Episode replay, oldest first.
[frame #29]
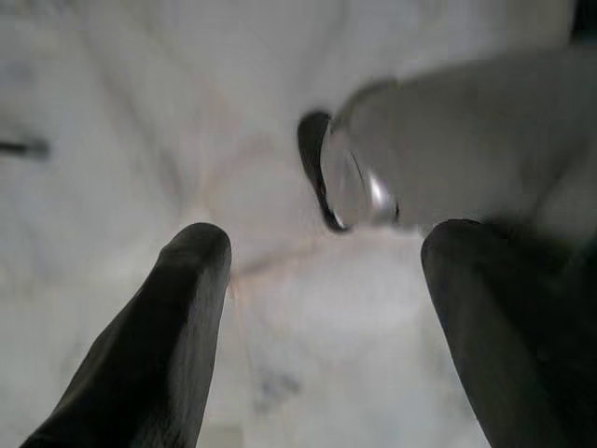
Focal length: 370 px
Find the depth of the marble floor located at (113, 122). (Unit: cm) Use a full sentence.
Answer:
The estimated depth of the marble floor located at (113, 122) from the camera is 57.8 cm.
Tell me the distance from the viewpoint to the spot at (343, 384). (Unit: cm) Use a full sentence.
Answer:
Seen from the camera, the spot at (343, 384) lies at a depth of 70.1 cm.
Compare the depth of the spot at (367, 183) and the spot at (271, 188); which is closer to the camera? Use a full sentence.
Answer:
Between the spot at (367, 183) and the spot at (271, 188), the one more in the foreground is the spot at (367, 183).
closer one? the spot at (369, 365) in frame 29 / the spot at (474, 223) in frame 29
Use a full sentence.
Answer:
Out of the spot at (369, 365) in frame 29 and the spot at (474, 223) in frame 29, closest to the camera is the spot at (474, 223) in frame 29.
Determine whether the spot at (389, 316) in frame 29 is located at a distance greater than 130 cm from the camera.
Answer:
No
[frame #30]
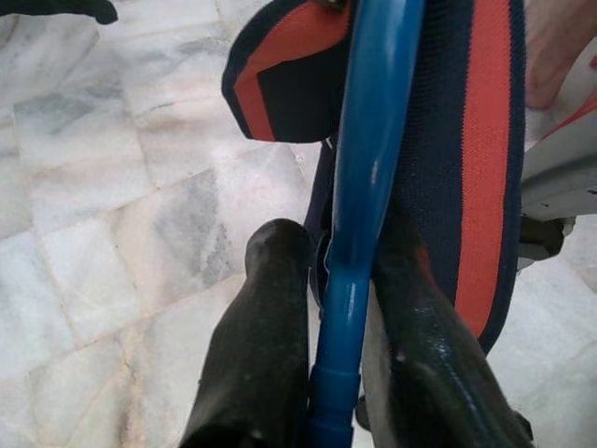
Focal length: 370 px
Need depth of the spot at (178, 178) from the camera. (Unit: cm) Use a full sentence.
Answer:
The estimated depth of the spot at (178, 178) from the camera is 84.7 cm.
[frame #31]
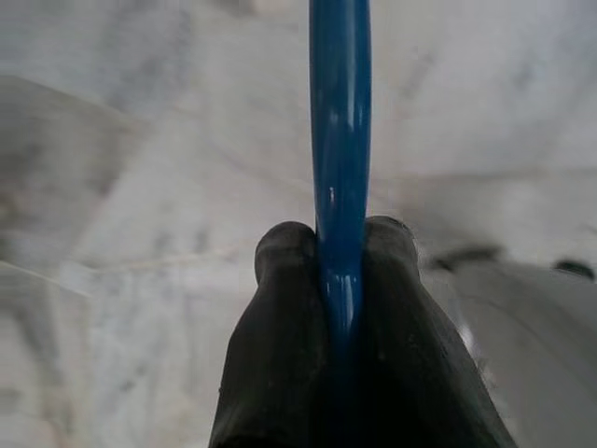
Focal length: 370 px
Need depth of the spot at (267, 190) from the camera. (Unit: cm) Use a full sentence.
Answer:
The picture puts the spot at (267, 190) at a depth of 62.3 cm.
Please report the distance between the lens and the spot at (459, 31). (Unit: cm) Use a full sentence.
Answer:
The estimated depth of the spot at (459, 31) from the camera is 60.2 cm.
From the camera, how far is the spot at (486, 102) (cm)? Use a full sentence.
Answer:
In this image, the depth of the spot at (486, 102) is roughly 61.3 cm.
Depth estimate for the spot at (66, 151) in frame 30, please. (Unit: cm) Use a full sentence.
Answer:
By my estimate, the spot at (66, 151) in frame 30 is 87.2 cm from the camera.
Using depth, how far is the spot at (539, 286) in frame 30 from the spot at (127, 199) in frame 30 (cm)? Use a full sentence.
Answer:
In the real scene, the spot at (539, 286) in frame 30 and the spot at (127, 199) in frame 30 are separated by 90.3 cm, point to point.
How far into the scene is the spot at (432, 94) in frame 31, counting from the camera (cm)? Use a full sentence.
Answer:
In camera coordinates, the spot at (432, 94) in frame 31 has a depth of 61.1 cm.
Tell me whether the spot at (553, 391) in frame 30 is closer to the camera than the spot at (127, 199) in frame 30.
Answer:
Yes
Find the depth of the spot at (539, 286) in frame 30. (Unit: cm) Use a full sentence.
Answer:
The spot at (539, 286) in frame 30 sits 76.4 cm from the camera.
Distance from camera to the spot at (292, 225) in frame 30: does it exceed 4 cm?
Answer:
Yes
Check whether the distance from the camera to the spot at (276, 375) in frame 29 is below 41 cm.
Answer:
No
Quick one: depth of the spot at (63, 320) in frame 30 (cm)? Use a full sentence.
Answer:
From where the picture was taken, the spot at (63, 320) in frame 30 is about 76.3 cm away.
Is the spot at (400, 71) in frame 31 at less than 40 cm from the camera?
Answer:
No
